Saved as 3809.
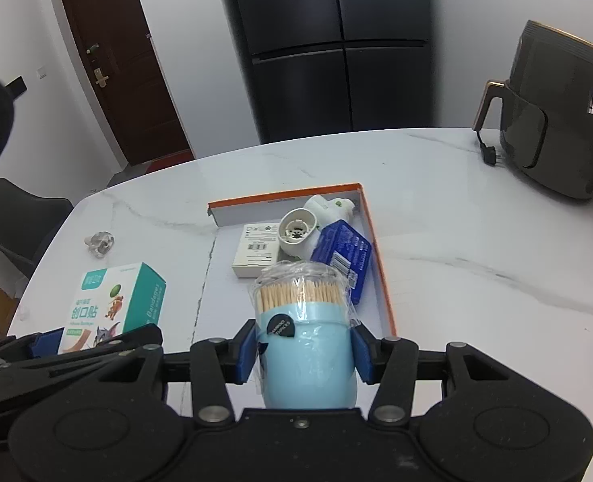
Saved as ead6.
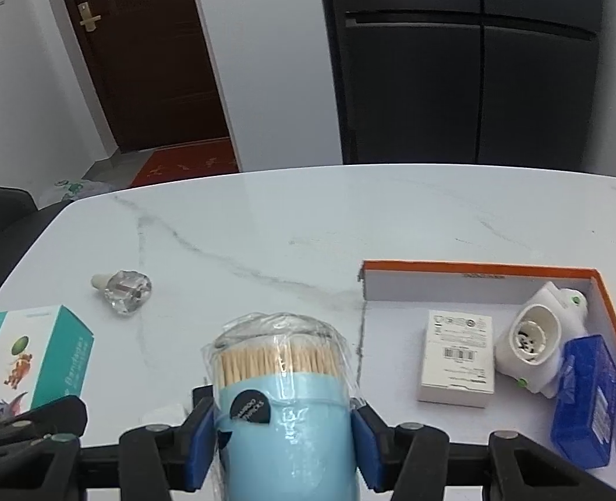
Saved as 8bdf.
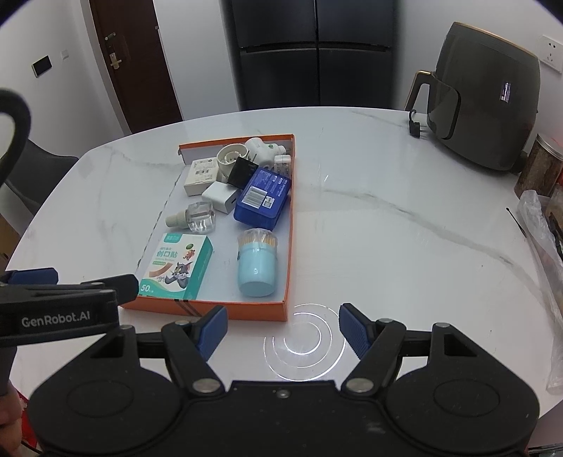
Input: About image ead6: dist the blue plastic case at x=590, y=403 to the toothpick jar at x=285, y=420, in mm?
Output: Straight line: 235 mm.
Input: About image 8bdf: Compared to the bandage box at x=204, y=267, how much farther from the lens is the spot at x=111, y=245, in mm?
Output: About 49 mm.
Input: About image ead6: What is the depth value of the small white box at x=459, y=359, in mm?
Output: Somewhere near 309 mm.
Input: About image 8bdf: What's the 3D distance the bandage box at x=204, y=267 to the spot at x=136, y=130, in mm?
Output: roughly 2614 mm
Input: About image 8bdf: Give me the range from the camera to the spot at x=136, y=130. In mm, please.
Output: 2170 mm, roughly.
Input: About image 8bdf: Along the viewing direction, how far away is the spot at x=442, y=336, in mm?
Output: Somewhere near 74 mm.
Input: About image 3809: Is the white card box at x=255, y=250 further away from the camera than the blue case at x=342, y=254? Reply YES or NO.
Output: YES
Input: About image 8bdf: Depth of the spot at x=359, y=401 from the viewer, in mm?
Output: That's 50 mm.
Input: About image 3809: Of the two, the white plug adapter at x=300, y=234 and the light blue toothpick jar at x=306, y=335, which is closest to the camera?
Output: The light blue toothpick jar is closer to the camera.
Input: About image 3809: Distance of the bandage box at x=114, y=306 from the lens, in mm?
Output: I'd say 153 mm.
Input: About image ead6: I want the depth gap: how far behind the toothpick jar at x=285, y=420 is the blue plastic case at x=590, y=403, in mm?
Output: By about 125 mm.
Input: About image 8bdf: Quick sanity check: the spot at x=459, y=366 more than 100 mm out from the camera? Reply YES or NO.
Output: NO
